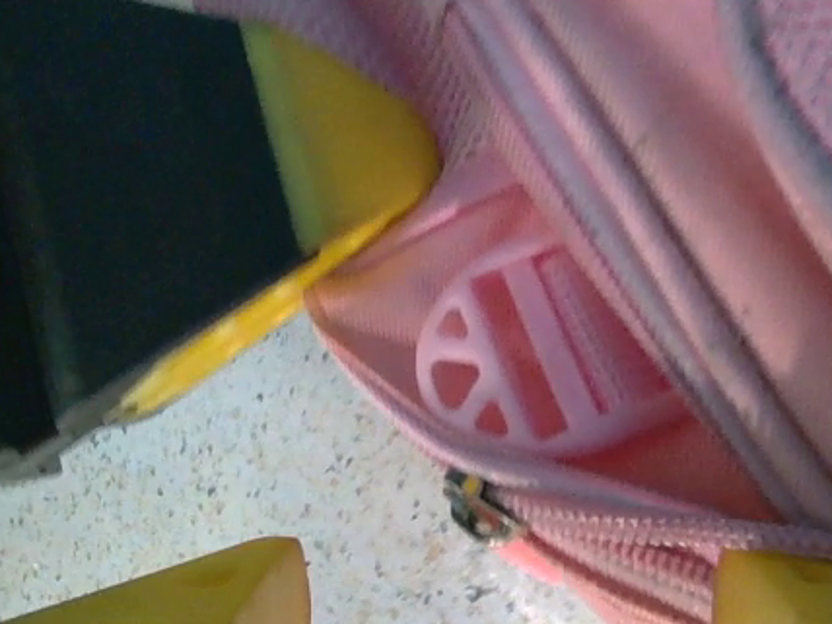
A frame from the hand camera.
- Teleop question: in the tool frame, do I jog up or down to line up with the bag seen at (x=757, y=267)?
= up
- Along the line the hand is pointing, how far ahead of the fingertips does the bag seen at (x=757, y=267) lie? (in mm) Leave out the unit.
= 15
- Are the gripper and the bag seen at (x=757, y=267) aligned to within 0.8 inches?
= No.
